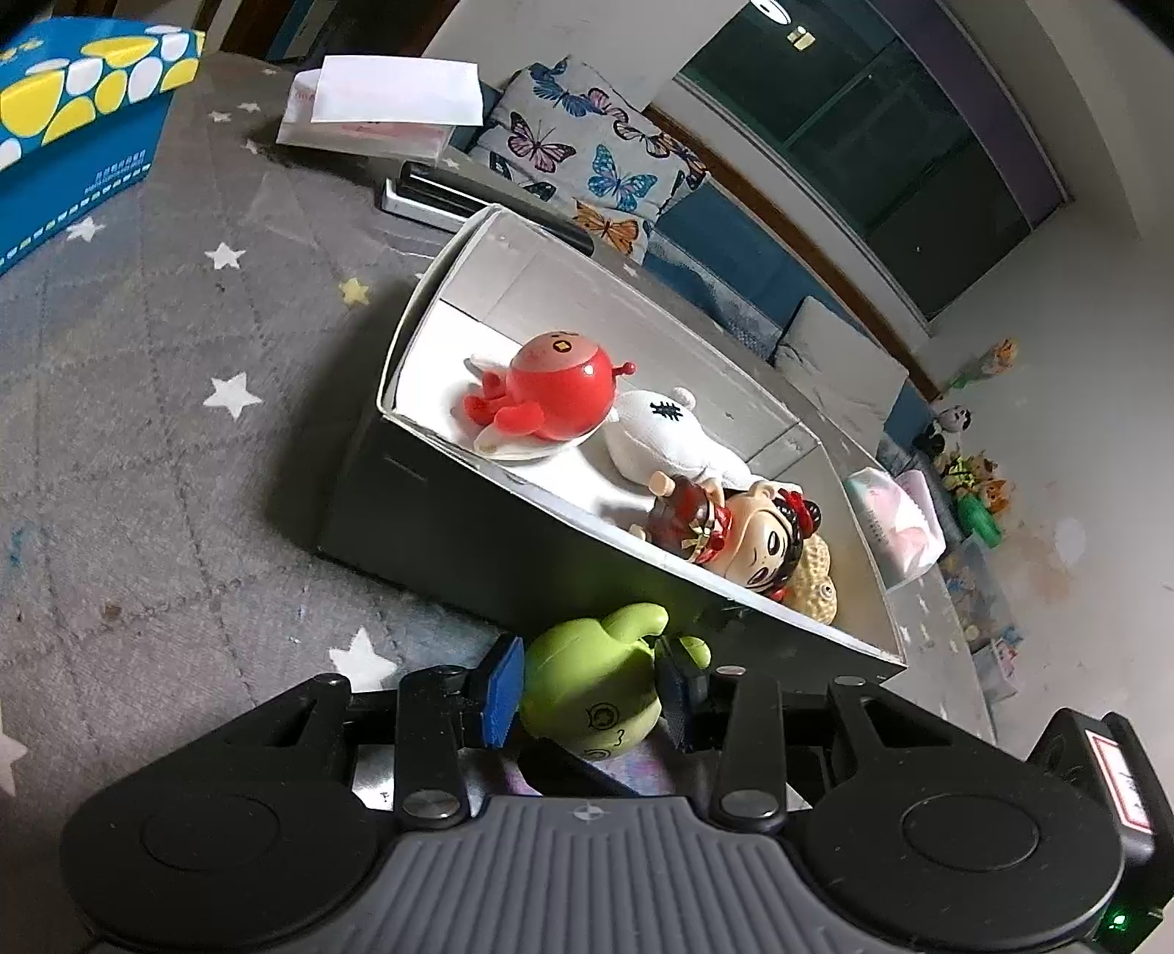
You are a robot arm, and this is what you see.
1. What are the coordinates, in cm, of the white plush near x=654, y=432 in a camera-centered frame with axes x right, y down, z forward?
(3.1, -4.2, 27.0)
